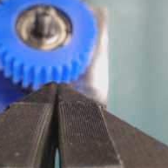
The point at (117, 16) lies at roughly 39.5 cm from the camera.
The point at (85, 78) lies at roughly 34.3 cm from the camera.
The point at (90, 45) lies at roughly 31.1 cm from the camera.
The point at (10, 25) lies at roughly 31.0 cm from the camera.
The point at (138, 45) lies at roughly 38.5 cm from the camera.
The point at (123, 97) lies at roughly 36.4 cm from the camera.
